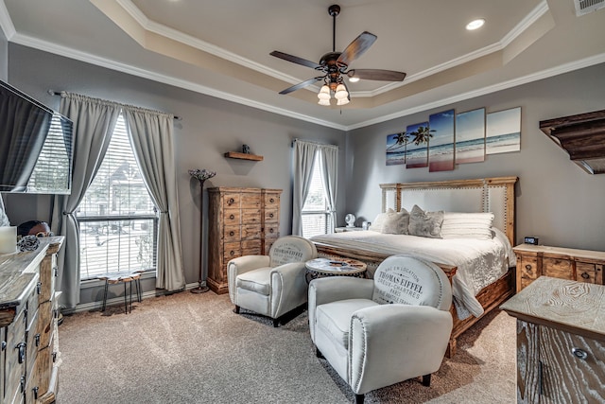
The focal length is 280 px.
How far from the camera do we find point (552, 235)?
3.49m

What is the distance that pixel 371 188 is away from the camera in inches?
224

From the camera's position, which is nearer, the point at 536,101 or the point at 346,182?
the point at 536,101

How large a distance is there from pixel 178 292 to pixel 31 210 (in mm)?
1871

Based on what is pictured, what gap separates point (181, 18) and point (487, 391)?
4262 millimetres

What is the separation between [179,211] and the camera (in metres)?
3.89

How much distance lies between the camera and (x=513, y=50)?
3.20 metres

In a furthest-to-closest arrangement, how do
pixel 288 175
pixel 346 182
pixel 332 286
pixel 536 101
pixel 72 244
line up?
pixel 346 182, pixel 288 175, pixel 536 101, pixel 72 244, pixel 332 286

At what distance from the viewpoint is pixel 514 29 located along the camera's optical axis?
120 inches

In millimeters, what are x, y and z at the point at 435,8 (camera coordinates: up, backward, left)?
(1907, -2729, -1307)

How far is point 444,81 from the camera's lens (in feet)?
13.0

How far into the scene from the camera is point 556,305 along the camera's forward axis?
1006 mm

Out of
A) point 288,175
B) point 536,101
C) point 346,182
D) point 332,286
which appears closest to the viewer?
point 332,286

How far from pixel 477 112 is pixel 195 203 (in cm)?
442

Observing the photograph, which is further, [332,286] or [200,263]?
[200,263]

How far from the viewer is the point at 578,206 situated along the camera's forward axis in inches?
130

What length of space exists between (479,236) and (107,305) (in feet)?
15.4

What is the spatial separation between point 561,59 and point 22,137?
17.4 ft

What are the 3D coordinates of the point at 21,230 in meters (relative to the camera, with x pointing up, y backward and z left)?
(-0.25, -2.48, 2.51)

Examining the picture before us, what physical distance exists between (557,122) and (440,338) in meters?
1.52

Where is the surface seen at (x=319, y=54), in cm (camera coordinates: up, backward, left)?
(193, -363, -22)

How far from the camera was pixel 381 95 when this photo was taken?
15.6ft

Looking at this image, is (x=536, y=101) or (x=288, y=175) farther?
(x=288, y=175)
